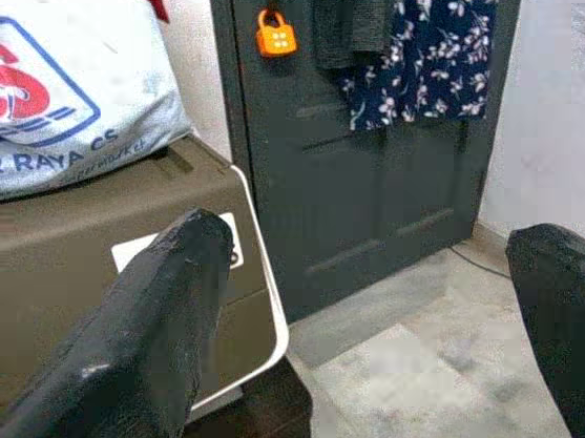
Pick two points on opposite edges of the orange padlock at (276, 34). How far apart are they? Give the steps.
True span: about 8.0 cm
Endpoints: (276, 12), (276, 56)
Span in the image = 56 - 12 = 44 px
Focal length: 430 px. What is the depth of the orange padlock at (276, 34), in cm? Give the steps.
Distance = focal length * true span / span in the image = 430 * 8.0 / 44 = 78.2 cm
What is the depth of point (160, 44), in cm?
44.8
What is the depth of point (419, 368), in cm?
102.2
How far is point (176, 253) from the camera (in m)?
0.076
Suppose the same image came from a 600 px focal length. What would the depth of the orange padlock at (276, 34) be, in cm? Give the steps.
Distance = focal length * true span / span in the image = 600 * 8.0 / 44 = 109.1 cm
